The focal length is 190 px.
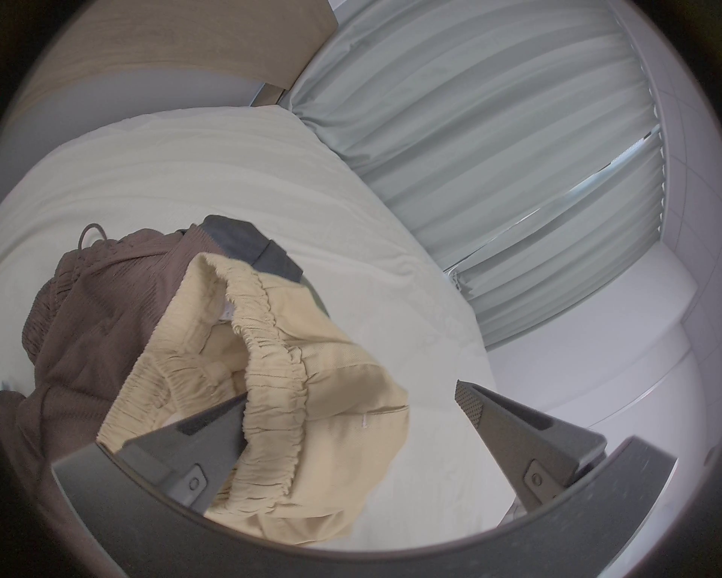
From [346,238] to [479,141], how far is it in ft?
3.01

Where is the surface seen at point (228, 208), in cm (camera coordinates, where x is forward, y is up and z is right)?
(25.1, 12.4, -20.2)

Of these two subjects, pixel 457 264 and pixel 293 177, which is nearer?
pixel 293 177

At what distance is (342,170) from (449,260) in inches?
36.14

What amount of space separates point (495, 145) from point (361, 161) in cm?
70.7

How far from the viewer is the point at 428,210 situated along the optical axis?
1.06 meters

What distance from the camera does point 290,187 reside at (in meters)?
0.41

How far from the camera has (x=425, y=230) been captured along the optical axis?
1160 mm

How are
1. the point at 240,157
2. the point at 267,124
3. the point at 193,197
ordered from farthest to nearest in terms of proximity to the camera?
the point at 267,124, the point at 240,157, the point at 193,197

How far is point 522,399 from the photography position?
150.9 cm

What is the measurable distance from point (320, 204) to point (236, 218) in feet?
0.85

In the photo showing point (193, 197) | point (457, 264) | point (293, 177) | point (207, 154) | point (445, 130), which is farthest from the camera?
point (457, 264)

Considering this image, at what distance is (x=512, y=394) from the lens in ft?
5.24

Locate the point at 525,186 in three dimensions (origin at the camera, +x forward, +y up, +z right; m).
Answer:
(0.838, 0.598, 0.961)

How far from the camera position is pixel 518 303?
1.45 meters

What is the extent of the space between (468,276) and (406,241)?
2.392ft

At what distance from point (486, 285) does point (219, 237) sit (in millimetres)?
1673

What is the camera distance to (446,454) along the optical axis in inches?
13.90

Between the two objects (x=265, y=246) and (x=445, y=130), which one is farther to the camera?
(x=445, y=130)

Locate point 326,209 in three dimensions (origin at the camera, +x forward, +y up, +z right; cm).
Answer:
(48.4, 20.8, -8.8)

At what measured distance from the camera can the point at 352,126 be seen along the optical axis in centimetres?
77.4

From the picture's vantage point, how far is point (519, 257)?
1.14 metres

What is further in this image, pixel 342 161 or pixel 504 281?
pixel 504 281
